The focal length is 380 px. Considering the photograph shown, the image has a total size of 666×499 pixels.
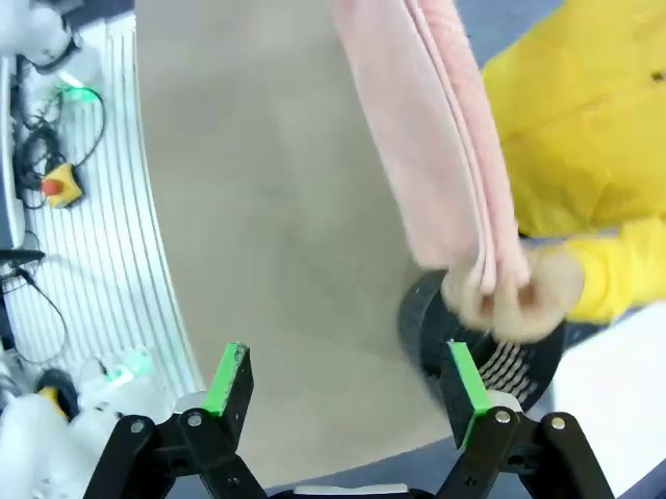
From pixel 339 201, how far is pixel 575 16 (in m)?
0.491

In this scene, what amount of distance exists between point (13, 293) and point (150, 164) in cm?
55.9

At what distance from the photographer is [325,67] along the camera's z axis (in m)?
0.643

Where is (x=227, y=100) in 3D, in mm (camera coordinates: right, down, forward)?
(-194, -281, 625)

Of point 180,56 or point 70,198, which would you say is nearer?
point 180,56

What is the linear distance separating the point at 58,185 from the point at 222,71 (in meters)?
0.430

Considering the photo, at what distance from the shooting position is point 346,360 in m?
0.645

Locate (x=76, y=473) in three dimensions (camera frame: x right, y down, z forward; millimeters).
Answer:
(-361, 305, 375)

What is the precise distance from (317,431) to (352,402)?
0.278ft

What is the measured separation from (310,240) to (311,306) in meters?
0.112

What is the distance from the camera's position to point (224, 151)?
625mm

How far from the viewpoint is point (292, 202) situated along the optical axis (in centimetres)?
63.7

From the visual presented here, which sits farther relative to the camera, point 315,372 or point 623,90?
point 315,372

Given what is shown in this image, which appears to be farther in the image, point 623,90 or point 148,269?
point 148,269

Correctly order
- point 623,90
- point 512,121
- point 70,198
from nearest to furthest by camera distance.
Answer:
point 623,90, point 512,121, point 70,198

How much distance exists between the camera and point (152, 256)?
749 mm

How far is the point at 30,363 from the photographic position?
0.704 m

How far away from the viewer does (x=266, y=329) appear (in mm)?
632

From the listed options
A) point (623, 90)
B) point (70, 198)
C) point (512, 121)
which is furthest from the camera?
point (70, 198)

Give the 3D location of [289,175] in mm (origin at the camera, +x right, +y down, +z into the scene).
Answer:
(-77, -139, 636)

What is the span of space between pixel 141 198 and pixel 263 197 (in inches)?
12.83

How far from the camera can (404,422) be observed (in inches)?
25.78

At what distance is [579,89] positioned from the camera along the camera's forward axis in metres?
0.419
